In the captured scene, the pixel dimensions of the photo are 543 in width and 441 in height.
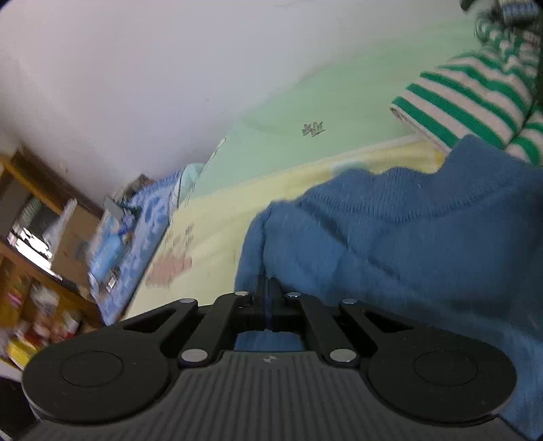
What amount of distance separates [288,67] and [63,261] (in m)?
1.225

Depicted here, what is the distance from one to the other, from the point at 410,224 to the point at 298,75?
362 mm

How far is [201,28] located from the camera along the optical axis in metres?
0.340

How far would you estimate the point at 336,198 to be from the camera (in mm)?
163

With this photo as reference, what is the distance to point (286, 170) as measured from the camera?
0.246 meters

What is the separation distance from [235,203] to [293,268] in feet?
0.517

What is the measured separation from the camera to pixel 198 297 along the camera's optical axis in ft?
0.718

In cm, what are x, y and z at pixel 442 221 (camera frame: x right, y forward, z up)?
(8.8, 10.7, -0.1)

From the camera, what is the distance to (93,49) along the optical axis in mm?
406

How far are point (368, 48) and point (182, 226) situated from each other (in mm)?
375

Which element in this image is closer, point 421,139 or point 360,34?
point 421,139

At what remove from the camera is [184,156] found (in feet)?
2.336

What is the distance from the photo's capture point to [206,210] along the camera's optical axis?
0.317 meters

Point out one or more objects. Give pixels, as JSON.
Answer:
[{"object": "shelf", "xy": [37, 244]}]

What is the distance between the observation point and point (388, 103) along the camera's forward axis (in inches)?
7.85

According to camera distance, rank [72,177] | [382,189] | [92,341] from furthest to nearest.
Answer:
[72,177] → [382,189] → [92,341]

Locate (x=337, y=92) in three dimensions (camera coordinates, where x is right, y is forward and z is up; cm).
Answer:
(8.2, 27.3, 15.6)

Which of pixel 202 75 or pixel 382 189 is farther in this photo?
pixel 202 75
